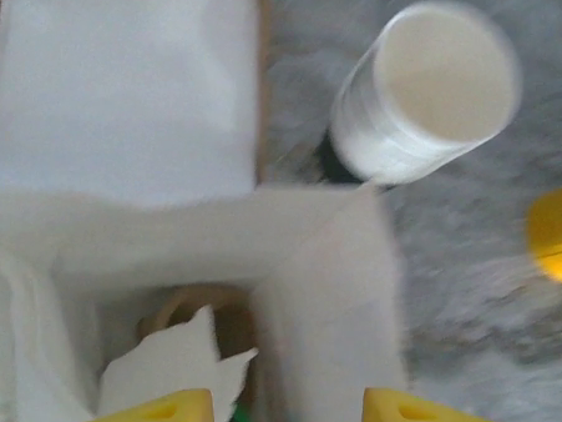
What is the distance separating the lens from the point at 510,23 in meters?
0.539

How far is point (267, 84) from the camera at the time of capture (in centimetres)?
45.2

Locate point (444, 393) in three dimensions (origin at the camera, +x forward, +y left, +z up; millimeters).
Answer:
(413, -141, -157)

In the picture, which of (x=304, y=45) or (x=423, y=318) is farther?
(x=304, y=45)

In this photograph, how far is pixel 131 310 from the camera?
333mm

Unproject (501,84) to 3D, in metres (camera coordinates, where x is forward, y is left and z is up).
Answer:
(0.288, -0.129, 0.074)

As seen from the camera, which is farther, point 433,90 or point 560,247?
point 560,247

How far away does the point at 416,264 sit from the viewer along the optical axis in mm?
440

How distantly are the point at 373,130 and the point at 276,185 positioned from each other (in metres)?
0.153

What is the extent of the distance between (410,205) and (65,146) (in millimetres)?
297

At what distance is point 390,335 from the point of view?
0.111 metres

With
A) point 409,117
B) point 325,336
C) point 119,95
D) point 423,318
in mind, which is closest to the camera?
point 325,336

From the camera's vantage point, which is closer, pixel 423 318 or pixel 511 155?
pixel 423 318

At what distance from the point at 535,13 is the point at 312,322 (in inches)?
20.54

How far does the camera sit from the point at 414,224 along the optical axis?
0.450 m

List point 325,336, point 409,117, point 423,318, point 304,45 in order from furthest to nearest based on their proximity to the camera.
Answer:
1. point 304,45
2. point 423,318
3. point 409,117
4. point 325,336

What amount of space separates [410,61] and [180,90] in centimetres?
19.8

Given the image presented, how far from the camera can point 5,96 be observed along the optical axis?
0.369 metres

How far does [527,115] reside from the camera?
510mm

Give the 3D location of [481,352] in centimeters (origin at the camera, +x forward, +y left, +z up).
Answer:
(43.1, -17.9, -12.7)

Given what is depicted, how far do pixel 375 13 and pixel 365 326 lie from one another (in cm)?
44.7

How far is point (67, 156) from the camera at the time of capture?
1.145 feet

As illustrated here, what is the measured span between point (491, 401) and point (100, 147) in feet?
1.274
